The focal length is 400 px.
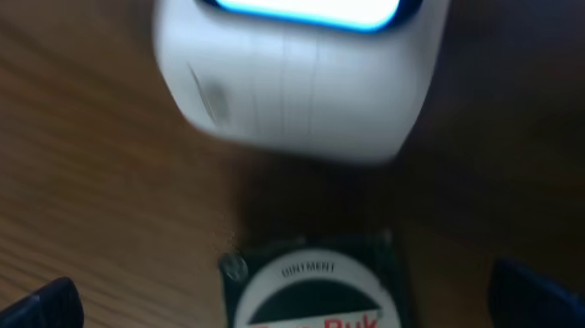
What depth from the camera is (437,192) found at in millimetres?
172

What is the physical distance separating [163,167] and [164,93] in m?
0.036

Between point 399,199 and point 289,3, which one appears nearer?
point 289,3

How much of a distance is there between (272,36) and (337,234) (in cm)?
8.8

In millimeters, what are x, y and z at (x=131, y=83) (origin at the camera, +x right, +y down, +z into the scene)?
(-78, -39, 188)

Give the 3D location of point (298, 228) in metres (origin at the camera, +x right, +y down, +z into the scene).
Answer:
(0.002, 0.027, 0.171)

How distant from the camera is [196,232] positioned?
0.563 ft

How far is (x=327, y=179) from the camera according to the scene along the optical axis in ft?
0.574

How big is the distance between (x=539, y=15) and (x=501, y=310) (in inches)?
6.27

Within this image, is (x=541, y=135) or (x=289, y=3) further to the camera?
(x=541, y=135)

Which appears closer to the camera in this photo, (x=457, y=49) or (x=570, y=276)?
(x=570, y=276)

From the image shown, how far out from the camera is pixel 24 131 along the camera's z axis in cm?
18.5

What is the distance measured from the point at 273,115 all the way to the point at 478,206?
0.096 m

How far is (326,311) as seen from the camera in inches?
6.27

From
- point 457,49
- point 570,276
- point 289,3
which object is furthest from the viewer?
point 457,49

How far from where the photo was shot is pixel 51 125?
18.5 centimetres

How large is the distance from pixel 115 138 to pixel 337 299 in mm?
122

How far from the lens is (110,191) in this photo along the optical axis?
0.580ft

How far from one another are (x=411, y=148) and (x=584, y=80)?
3.27 inches

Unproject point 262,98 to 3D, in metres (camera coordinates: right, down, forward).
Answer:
(-0.010, -0.021, 0.129)

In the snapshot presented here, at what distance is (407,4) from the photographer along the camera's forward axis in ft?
0.380

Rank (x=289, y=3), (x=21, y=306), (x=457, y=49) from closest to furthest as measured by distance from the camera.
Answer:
(x=21, y=306) → (x=289, y=3) → (x=457, y=49)

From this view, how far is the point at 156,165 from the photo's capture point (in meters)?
0.179
